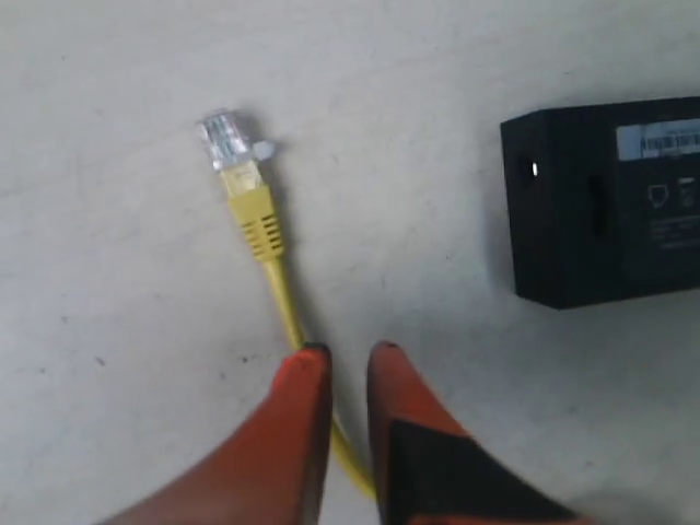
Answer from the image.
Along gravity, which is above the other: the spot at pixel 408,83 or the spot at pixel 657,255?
the spot at pixel 657,255
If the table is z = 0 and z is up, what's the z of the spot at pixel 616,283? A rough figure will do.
roughly 0.03 m
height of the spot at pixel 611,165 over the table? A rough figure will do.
roughly 0.03 m
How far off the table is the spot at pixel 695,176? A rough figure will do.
roughly 0.03 m
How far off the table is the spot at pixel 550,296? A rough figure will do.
roughly 0.02 m
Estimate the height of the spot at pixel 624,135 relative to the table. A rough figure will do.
roughly 0.03 m
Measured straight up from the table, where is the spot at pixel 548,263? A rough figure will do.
roughly 0.02 m
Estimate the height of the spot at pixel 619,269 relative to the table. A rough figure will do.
roughly 0.03 m
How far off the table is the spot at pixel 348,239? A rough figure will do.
roughly 0.00 m
